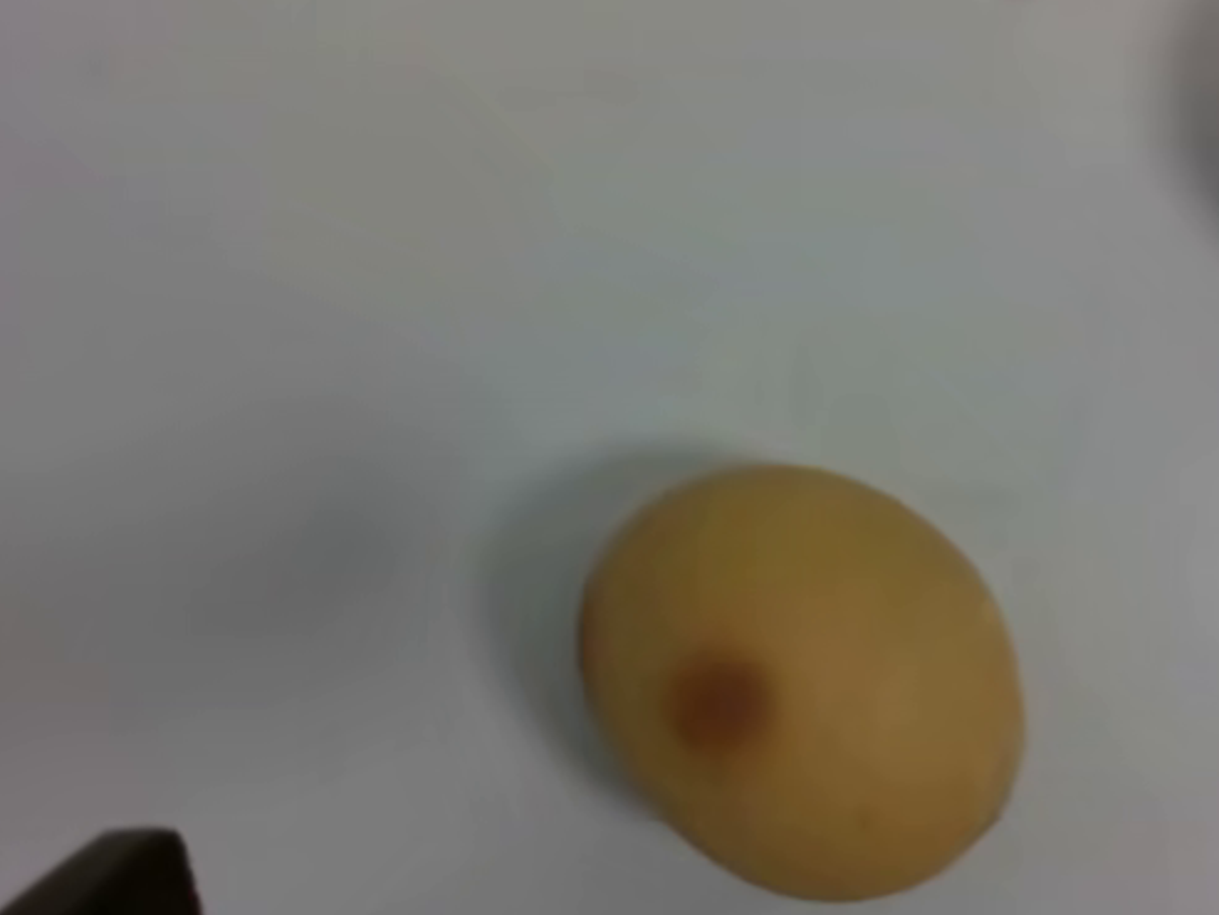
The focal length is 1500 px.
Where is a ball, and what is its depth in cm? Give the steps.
Position in the image: (797, 673)
Edge pixels: (637, 511), (970, 844)
Size in the image = √((970 − 637)² + (844 − 511)²) = 471 px
Actual size ≈ 7.8 cm
Depth = focal length × actual size / size in the image = 1500 × 7.8 / 471 = 24.8 cm
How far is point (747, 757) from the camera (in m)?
0.233
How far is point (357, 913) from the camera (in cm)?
28.4
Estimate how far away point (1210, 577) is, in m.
0.283
